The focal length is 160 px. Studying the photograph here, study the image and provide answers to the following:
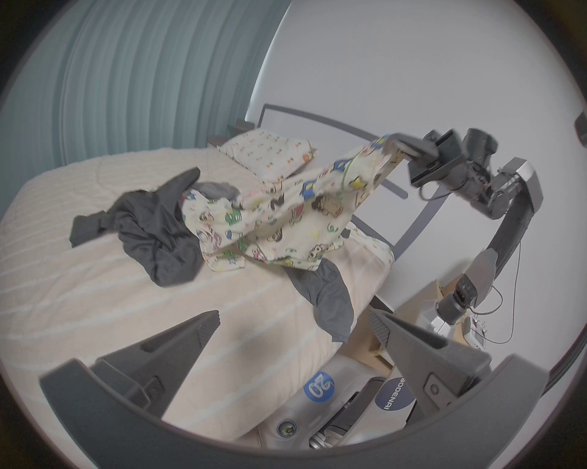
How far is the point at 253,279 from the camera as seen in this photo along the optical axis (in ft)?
1.252

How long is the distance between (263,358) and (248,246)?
0.245 meters

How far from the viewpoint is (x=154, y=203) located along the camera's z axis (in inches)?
12.65

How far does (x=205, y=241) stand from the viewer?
1.148ft

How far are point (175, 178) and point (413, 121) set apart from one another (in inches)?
39.23

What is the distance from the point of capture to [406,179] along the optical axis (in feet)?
2.062

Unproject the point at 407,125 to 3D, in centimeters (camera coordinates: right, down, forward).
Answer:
(55.3, -52.2, 55.6)

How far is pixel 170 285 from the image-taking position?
0.287 meters

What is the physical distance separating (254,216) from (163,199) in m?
0.240

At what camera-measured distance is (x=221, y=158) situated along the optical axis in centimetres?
96.9

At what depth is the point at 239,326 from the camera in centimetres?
28.4

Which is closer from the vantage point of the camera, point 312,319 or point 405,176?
point 312,319

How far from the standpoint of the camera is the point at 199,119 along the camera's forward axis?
3.686 feet

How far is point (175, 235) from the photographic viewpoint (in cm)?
33.5

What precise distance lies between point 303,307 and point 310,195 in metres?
0.269

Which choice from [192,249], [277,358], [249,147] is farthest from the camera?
[249,147]

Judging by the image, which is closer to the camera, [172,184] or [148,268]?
[148,268]

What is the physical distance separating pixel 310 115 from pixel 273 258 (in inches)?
39.37

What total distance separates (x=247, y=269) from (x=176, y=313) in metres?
0.197

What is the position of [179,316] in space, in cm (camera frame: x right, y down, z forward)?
(-22.3, 16.3, 25.0)

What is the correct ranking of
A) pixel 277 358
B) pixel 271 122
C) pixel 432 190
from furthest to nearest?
pixel 271 122
pixel 432 190
pixel 277 358

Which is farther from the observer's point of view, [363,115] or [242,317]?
[363,115]

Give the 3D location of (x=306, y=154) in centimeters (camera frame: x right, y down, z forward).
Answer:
(8.7, -49.1, 90.5)
